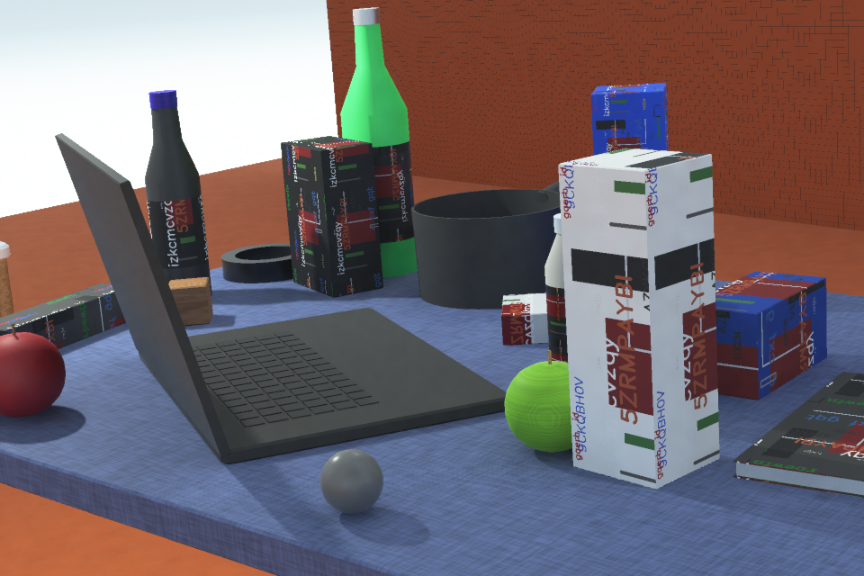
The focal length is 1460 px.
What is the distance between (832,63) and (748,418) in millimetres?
3751

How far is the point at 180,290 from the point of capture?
4.943 ft

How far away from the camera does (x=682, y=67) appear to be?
5106mm

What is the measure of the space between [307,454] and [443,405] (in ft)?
0.399

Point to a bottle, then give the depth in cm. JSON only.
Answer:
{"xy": [389, 139], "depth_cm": 164.0}

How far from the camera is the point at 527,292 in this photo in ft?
4.915

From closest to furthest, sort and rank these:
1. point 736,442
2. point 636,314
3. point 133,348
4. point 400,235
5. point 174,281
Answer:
point 636,314 < point 736,442 < point 133,348 < point 174,281 < point 400,235

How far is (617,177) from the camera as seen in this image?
3.132ft

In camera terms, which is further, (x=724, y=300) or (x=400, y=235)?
(x=400, y=235)

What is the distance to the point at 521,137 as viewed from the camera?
5.815m

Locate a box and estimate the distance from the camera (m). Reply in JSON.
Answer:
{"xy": [769, 331], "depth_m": 1.158}

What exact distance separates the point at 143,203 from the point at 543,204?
15.636ft

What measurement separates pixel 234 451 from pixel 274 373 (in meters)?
0.192

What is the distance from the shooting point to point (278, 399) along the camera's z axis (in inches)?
47.40

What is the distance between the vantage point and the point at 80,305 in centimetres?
148.5

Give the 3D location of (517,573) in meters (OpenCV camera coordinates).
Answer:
(0.051, 0.171, 0.874)

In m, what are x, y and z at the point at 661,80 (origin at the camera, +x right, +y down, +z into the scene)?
(0.816, -0.736, 5.191)

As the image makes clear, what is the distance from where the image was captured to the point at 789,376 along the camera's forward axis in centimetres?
119.6

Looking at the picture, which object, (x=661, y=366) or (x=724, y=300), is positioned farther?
(x=724, y=300)
